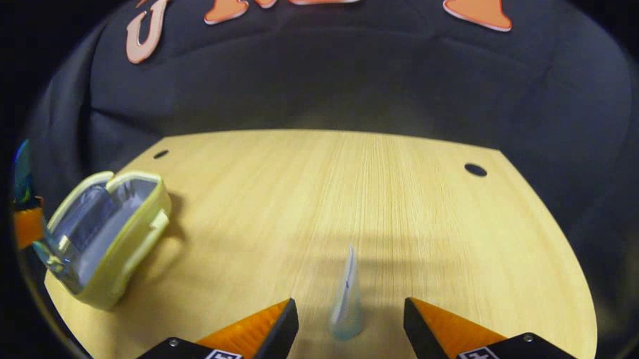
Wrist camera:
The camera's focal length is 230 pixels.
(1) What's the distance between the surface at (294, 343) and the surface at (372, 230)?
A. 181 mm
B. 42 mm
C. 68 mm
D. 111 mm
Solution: A
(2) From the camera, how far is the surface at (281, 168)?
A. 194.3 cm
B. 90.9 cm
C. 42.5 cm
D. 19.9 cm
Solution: C
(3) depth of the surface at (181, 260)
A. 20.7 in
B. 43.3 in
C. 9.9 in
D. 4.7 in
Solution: C
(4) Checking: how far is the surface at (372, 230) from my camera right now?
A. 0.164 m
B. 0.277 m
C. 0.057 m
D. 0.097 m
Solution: B
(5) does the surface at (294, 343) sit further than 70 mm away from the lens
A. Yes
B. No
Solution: A
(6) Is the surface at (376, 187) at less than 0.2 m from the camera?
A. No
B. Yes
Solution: A
